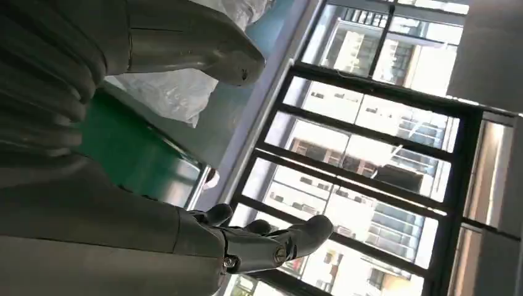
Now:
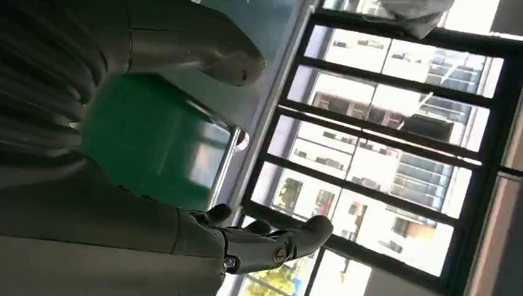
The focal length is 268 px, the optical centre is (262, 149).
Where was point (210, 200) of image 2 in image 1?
hidden
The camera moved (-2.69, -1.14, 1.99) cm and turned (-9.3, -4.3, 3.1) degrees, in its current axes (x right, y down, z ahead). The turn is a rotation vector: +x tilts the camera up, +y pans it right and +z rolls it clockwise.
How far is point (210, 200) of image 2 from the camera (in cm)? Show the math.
Match in image 1: hidden, so can't triangulate
Depth ≈ 84.5 cm
